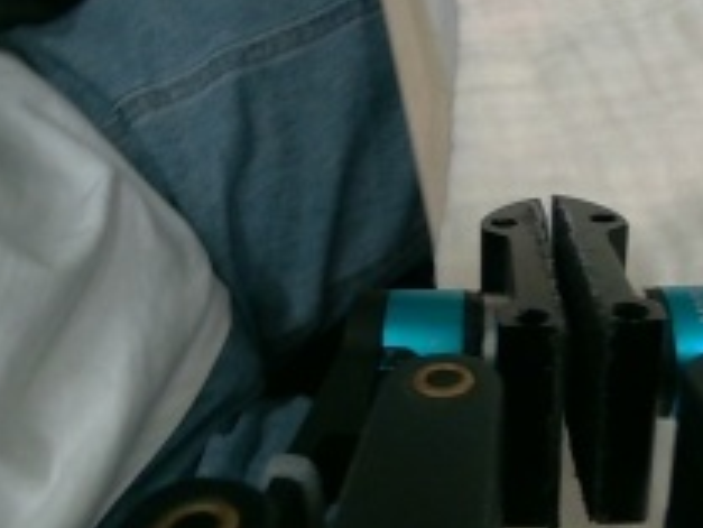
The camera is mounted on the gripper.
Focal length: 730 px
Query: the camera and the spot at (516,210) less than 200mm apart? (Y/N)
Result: Y
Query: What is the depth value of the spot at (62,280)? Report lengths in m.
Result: around 0.248m
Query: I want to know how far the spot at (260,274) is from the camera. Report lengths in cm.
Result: around 33.1cm
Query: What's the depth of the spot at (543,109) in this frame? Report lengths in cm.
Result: around 17.2cm
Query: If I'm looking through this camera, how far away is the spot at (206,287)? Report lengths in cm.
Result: around 29.5cm
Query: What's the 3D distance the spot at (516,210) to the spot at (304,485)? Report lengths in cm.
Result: around 7.1cm
